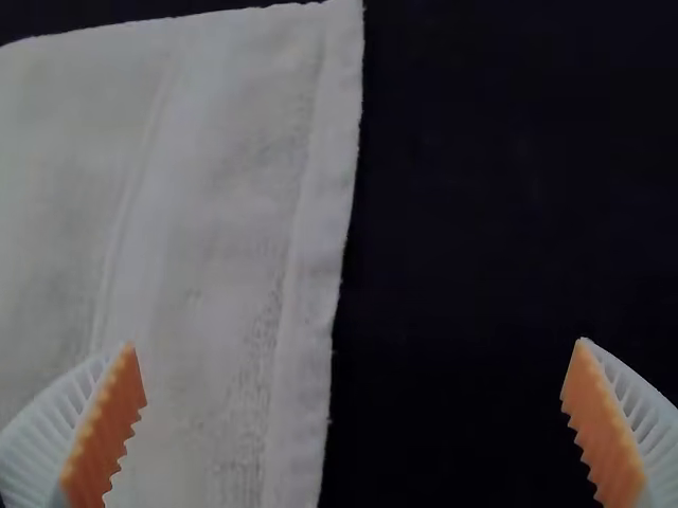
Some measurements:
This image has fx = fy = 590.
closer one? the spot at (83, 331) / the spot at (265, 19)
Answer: the spot at (83, 331)
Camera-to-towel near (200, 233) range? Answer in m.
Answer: 0.206m
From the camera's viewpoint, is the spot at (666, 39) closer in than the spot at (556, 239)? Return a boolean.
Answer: false
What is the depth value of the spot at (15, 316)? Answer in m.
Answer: 0.196m
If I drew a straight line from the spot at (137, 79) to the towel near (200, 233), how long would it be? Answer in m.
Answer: 0.097m
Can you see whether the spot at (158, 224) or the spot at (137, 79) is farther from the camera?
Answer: the spot at (137, 79)
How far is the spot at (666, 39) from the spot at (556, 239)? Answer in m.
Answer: 0.148m
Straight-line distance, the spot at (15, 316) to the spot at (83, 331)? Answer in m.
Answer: 0.036m
